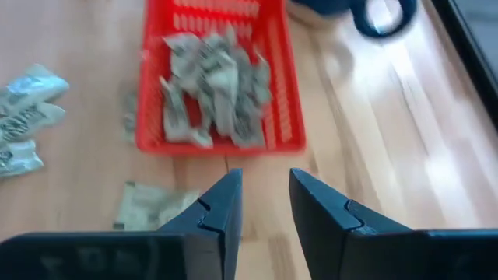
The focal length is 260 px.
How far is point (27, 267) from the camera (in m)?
0.035
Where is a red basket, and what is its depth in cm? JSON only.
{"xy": [257, 18], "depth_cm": 23.9}
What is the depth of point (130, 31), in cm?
23.6
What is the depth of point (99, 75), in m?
0.214
